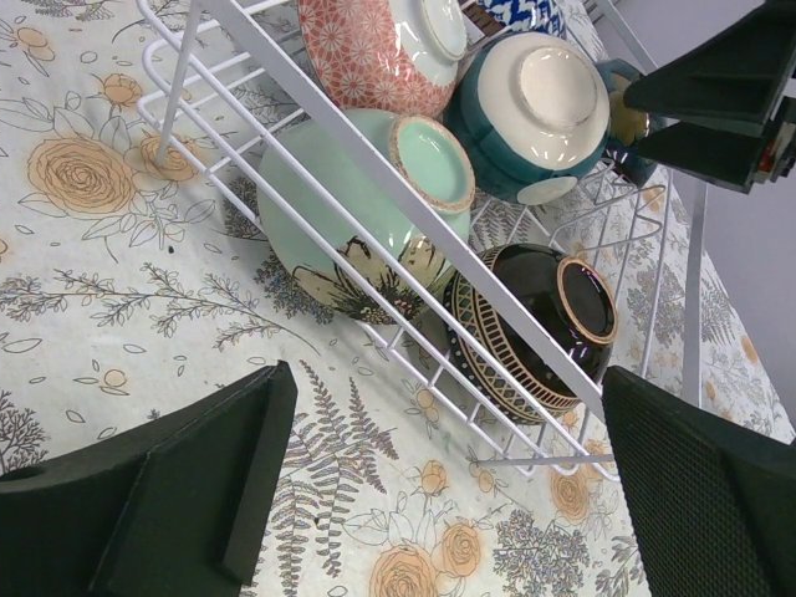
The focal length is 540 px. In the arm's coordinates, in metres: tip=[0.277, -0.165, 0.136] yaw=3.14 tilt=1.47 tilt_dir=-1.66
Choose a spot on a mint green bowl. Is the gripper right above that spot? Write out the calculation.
Mint green bowl: at (414, 142)
Where the gripper would land: (260, 467)
Error right in the picture ≈ 0.011 m
Error up in the picture ≈ 0.136 m
Picture right, in the arm's axes = (cos(yaw), sin(yaw)) = (cos(3.14), sin(3.14)) = (-1.000, 0.002)
Picture up, in the arm's axes = (-sin(yaw), cos(yaw)) = (-0.002, -1.000)
Move = error right × picture right + error up × picture up = 0.011 × (-1.000, 0.002) + 0.136 × (-0.002, -1.000) = (-0.011, -0.136) m
Target = tip + move = (0.277, -0.165) + (-0.011, -0.136) = (0.266, -0.301) m
Length of the move = √((-0.011)² + (-0.136)²) = 0.136 m
Lined up (within 0.02 m)? 0.136 ≥ 0.02, so no
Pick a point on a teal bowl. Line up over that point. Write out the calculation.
Teal bowl: at (527, 111)
Where the gripper would land: (260, 467)
Error right in the picture ≈ 0.085 m
Error up in the picture ≈ 0.208 m
Picture right, in the arm's axes = (cos(yaw), sin(yaw)) = (cos(3.14), sin(3.14)) = (-1.000, 0.002)
Picture up, in the arm's axes = (-sin(yaw), cos(yaw)) = (-0.002, -1.000)
Move = error right × picture right + error up × picture up = 0.085 × (-1.000, 0.002) + 0.208 × (-0.002, -1.000) = (-0.085, -0.208) m
Target = tip + move = (0.277, -0.165) + (-0.085, -0.208) = (0.192, -0.373) m
Length of the move = √((-0.085)² + (-0.208)²) = 0.225 m
Lined up before moving (within 0.02 m)? 0.225 ≥ 0.02, so no
